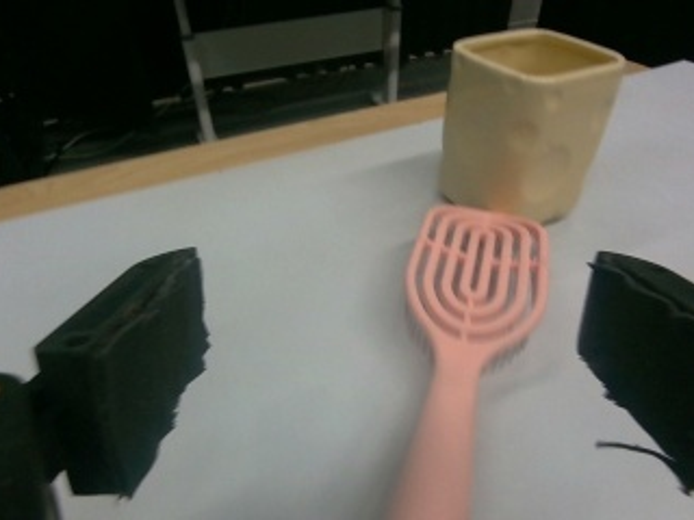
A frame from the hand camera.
[INFO] width of the cup: 96 millimeters
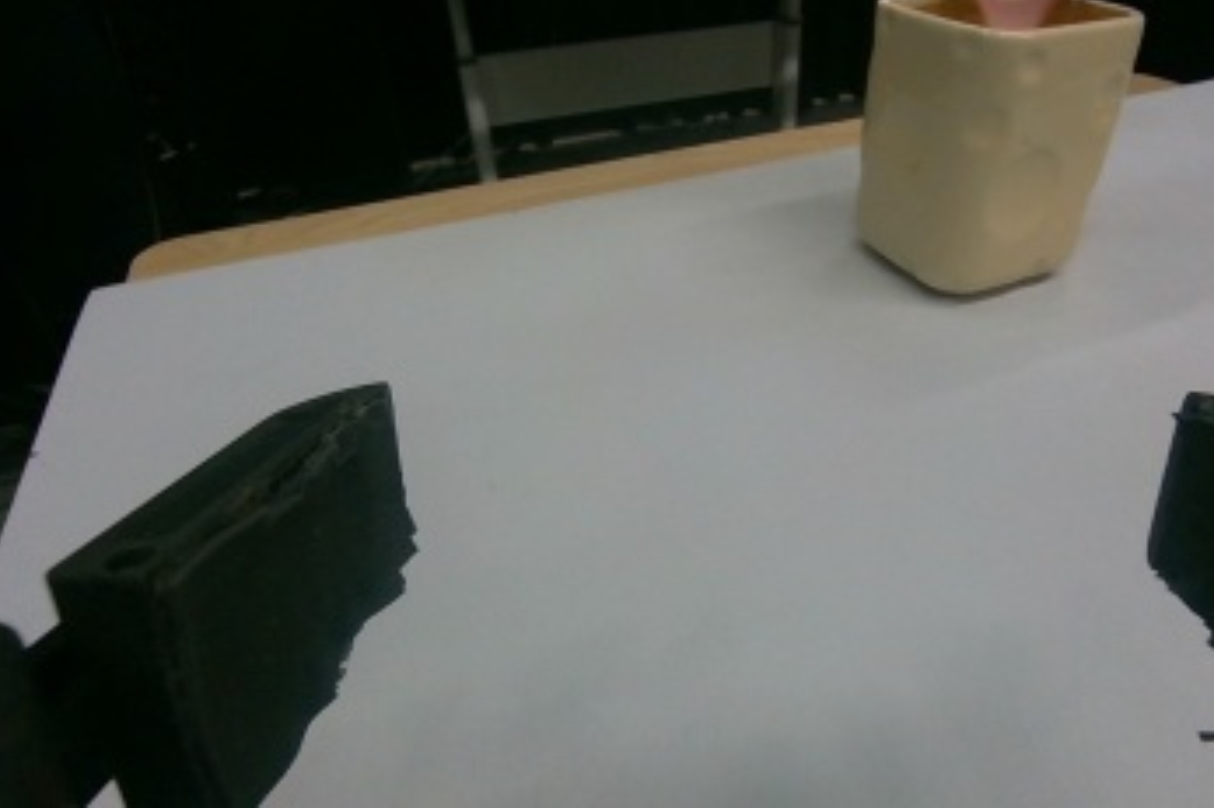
[INFO] width of the cream square cup: 97 millimeters
